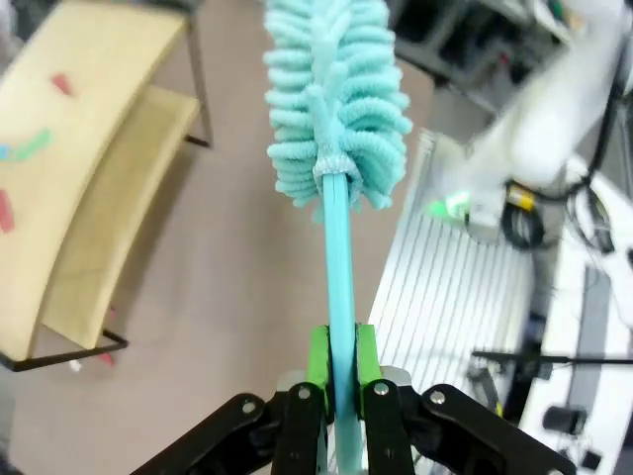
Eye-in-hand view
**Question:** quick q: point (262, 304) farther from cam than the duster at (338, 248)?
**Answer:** yes

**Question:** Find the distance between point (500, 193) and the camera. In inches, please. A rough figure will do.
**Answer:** Point (500, 193) sits about 33 inches away.

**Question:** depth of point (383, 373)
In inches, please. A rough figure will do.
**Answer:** About 5 inches from the camera.

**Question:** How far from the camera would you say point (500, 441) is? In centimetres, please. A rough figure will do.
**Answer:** I'd say 8 centimetres.

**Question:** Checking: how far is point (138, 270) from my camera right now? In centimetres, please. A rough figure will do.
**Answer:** Close to 59 centimetres.

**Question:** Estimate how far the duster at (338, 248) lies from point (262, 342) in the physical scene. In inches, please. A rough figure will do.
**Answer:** I get 20 inches.

